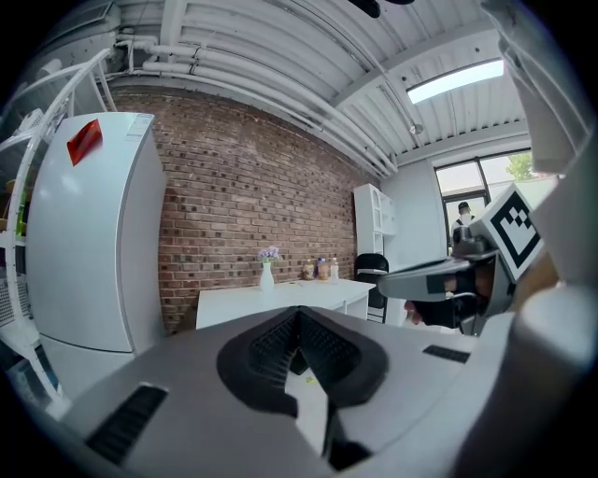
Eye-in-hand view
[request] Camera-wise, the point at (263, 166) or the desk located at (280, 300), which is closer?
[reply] the desk located at (280, 300)
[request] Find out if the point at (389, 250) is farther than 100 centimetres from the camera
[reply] yes
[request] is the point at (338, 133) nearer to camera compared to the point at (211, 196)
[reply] no
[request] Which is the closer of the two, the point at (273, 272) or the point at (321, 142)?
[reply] the point at (273, 272)
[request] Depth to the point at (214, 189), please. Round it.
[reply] 95 centimetres
